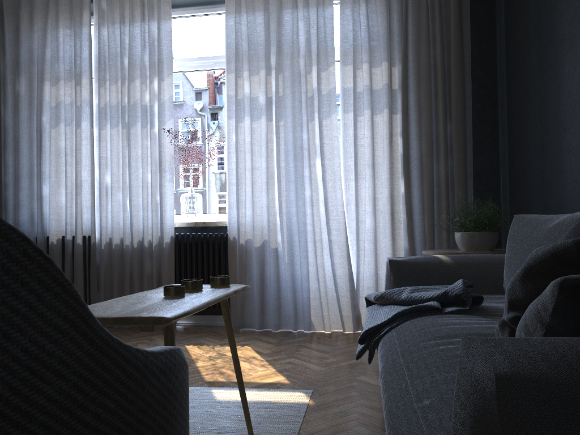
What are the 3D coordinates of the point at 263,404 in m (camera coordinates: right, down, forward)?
(-0.11, 0.76, 2.14)

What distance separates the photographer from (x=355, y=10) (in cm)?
371

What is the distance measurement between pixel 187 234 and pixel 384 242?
152 centimetres

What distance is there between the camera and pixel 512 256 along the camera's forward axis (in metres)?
2.11

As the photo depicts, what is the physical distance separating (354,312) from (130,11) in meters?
2.92

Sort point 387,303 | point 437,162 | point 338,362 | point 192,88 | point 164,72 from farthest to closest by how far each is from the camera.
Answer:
point 192,88, point 164,72, point 437,162, point 338,362, point 387,303

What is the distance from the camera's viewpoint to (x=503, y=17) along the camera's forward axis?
359 centimetres

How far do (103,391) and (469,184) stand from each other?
3461 mm

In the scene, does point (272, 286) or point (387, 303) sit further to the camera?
point (272, 286)

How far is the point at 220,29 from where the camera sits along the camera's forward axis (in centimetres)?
432

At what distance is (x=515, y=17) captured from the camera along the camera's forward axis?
3.33m

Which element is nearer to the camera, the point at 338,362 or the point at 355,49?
the point at 338,362

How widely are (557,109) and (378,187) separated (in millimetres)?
1328

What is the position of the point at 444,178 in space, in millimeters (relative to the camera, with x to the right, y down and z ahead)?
(1101, -338, 3583)

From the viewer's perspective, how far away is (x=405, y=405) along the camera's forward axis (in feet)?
3.54

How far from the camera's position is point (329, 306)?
12.2ft

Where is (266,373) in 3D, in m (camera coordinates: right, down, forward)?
(-0.12, 0.77, 2.62)

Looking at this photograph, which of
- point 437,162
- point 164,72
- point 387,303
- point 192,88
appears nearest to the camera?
point 387,303

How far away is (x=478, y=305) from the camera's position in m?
1.89

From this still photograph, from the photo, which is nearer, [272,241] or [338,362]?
[338,362]

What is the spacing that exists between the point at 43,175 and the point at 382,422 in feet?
11.4

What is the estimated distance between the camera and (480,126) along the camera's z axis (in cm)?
377

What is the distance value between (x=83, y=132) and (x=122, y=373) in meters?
3.96
